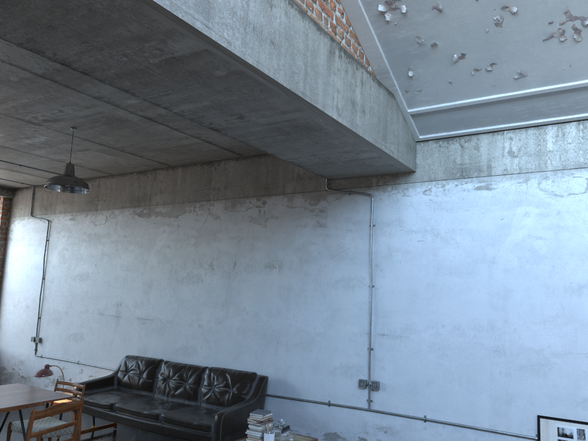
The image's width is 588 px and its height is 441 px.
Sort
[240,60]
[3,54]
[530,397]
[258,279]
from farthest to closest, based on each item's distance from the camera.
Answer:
[258,279]
[530,397]
[3,54]
[240,60]

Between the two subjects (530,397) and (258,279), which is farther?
(258,279)

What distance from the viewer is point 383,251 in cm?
580

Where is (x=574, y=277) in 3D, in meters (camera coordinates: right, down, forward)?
(2.61, 0.53, 4.75)

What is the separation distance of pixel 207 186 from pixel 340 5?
362 centimetres

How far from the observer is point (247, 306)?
6.71m

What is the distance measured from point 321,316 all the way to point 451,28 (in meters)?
3.43

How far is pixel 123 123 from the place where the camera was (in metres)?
5.90

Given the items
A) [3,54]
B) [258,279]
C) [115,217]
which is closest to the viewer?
[3,54]

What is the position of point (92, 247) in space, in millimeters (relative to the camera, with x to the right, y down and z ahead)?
(-3404, 452, 8614)

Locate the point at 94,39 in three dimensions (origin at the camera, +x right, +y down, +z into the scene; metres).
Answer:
(-1.14, -1.04, 2.92)

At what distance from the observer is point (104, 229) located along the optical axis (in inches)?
335

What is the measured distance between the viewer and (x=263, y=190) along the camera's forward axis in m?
6.84

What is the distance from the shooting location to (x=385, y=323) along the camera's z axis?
5.67 m

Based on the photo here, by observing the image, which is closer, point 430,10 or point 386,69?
point 430,10

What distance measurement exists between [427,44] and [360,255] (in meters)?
2.43

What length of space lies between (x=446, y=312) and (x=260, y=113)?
290cm

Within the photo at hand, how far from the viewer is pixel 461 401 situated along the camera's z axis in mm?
5131

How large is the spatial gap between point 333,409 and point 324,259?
68.5 inches

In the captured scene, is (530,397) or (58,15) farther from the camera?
(530,397)

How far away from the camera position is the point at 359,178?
20.0 ft

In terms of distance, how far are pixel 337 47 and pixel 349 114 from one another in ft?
1.80

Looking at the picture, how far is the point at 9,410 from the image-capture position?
469 centimetres
